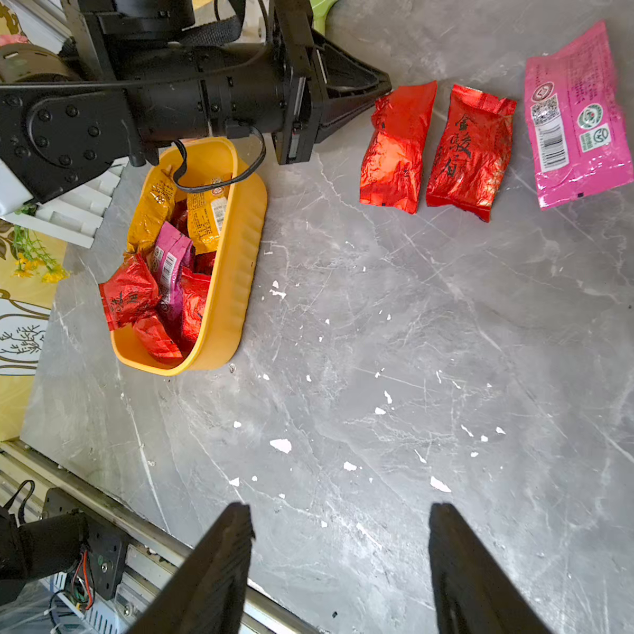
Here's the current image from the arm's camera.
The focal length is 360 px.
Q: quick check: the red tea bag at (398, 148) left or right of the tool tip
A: Right
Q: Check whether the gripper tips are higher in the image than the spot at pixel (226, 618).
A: Yes
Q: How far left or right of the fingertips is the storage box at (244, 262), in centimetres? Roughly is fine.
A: Left 10 cm
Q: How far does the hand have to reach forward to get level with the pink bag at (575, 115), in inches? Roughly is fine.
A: Approximately 8 in
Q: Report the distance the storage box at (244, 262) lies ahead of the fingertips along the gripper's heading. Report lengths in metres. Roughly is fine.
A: Approximately 0.31 m
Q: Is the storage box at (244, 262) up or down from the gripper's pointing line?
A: Down
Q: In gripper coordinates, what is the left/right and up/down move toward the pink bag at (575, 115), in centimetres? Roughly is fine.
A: Right 16 cm, up 10 cm
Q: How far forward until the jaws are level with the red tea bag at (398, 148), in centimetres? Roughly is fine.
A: Approximately 27 cm
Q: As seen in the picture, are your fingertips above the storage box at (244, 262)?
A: No
